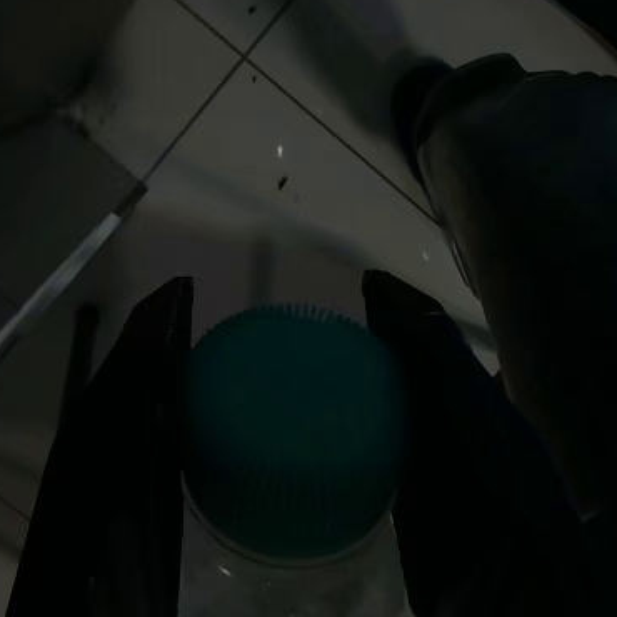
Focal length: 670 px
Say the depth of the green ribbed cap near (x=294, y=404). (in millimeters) 79
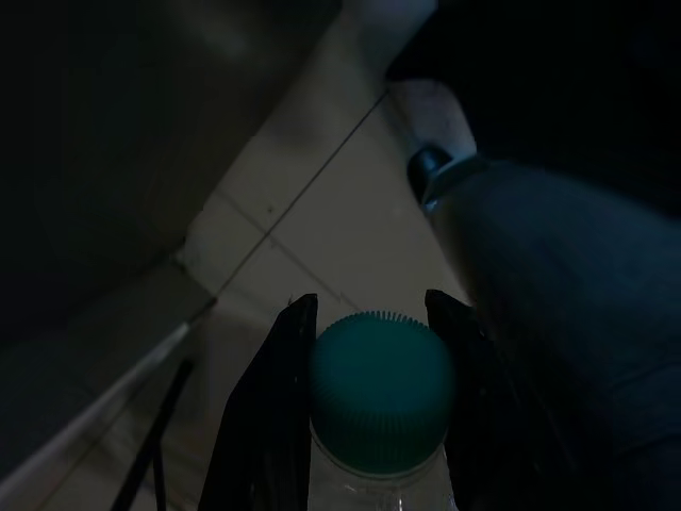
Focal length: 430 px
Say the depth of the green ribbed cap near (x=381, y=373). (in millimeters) 78
